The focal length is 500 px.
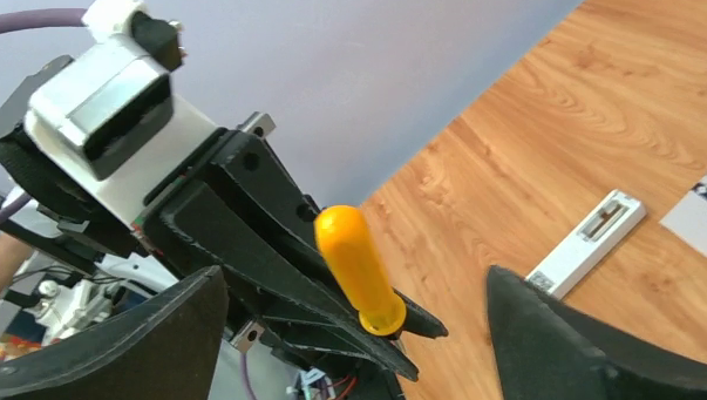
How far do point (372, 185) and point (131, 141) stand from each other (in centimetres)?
69.3

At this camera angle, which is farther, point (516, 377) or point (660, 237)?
point (660, 237)

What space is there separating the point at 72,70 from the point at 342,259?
0.365ft

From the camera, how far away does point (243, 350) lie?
25.5 cm

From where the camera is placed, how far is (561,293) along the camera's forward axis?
19.46 inches

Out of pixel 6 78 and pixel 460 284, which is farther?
pixel 6 78

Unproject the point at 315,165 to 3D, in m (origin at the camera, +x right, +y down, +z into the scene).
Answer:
(-0.062, -0.055, 0.834)

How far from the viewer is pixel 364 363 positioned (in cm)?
61.3

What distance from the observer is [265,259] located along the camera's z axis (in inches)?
8.26

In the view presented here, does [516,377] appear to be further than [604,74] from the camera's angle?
No

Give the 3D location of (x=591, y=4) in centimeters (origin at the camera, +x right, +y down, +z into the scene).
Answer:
(34.2, -28.0, 72.5)

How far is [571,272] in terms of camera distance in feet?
1.60

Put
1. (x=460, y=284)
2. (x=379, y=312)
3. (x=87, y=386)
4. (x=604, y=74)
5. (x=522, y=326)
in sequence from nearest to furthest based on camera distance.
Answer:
(x=87, y=386), (x=522, y=326), (x=379, y=312), (x=460, y=284), (x=604, y=74)

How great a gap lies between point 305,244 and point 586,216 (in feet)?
1.37

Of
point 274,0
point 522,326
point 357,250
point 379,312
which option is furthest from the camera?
point 274,0

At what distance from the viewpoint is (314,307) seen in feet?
0.69

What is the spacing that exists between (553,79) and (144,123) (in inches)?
24.56

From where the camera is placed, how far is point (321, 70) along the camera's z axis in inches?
29.51

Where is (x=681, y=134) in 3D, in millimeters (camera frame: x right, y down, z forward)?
(338, -67, 515)

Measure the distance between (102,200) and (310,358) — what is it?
0.40 metres

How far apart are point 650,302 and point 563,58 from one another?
387mm

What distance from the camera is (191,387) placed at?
0.12 meters

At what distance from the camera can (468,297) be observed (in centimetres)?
57.8
